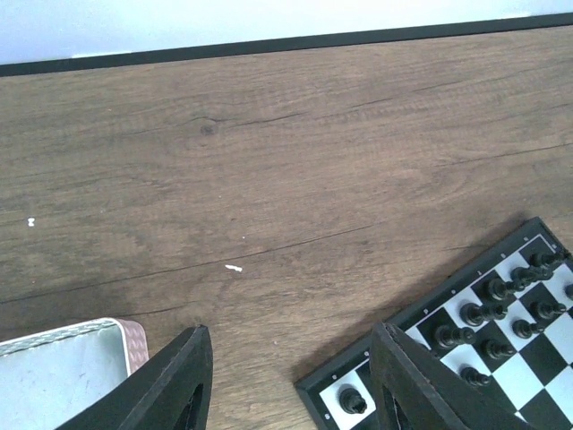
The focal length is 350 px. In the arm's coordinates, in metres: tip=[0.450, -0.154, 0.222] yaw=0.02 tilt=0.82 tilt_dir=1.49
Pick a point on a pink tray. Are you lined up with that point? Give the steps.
Pink tray: at (63, 372)
Spot straight below the gripper: (267, 355)
Error right in the picture ≈ -0.155 m
Error up in the picture ≈ -0.012 m
Picture right, in the arm's axes = (cos(yaw), sin(yaw)) = (cos(0.02), sin(0.02)) = (1.000, 0.020)
Picture up, in the arm's axes = (-sin(yaw), cos(yaw)) = (-0.020, 1.000)
Move = error right × picture right + error up × picture up = -0.155 × (1.000, 0.020) + (-0.012) × (-0.020, 1.000) = (-0.155, -0.015) m
New position = tip + move = (0.450, -0.154) + (-0.155, -0.015) = (0.295, -0.169) m
Length of the move = √((-0.155)² + (-0.015)²) = 0.156 m
Lined up (within 0.02 m)? 0.156 ≥ 0.02, so no
